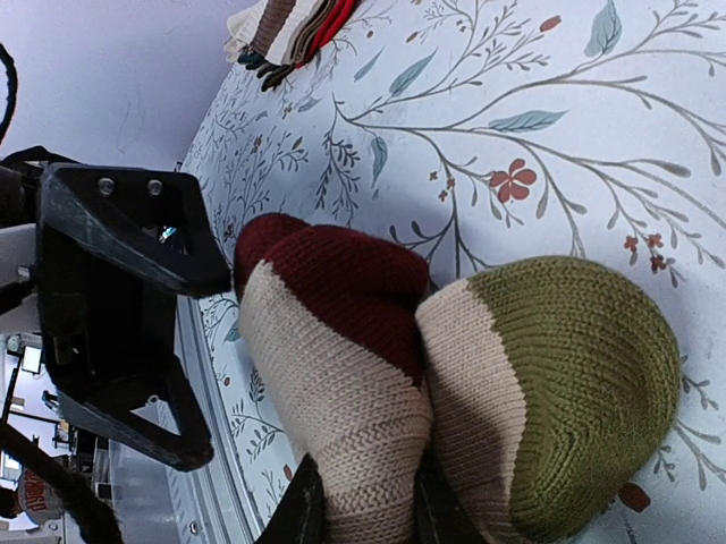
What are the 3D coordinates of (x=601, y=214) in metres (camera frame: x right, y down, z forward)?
(0.061, -0.014, 0.086)

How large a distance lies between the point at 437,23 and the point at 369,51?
2.09 inches

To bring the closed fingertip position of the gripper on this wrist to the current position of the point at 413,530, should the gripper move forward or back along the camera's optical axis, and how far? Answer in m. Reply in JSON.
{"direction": "back", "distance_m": 0.034}

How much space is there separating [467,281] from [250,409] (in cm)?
15.3

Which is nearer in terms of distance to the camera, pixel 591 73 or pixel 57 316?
pixel 591 73

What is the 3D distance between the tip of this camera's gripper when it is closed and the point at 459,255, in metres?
0.068

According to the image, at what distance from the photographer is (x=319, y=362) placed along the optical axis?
0.083 m

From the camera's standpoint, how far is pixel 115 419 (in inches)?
4.79

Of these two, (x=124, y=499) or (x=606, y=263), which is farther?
(x=124, y=499)

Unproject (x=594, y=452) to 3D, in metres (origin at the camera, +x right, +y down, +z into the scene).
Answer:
(0.046, 0.036, 0.061)

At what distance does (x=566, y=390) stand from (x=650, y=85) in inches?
3.39

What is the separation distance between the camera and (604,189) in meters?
0.087

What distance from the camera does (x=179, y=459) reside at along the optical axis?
4.54 inches

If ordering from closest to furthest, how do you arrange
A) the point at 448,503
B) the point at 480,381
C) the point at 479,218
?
the point at 448,503 → the point at 480,381 → the point at 479,218

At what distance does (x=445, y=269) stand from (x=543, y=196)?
3.9cm

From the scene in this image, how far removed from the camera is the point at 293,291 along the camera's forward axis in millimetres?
91

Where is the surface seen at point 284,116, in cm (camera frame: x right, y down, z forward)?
(-6.1, -11.6, 27.3)

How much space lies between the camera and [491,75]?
0.127m

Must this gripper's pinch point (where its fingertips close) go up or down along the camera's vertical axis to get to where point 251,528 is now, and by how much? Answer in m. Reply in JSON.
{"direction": "down", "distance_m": 0.080}

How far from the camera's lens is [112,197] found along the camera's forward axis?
0.374ft

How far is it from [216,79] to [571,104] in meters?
0.651

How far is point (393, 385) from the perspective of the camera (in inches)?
3.13

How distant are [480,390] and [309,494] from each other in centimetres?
4.4

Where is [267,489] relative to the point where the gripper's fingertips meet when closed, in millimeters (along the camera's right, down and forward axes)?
(-48, 53, 67)

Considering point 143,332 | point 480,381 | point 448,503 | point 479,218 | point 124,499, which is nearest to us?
point 448,503

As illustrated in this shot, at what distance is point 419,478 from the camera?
0.070 m

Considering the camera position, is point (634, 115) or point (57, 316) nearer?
point (634, 115)
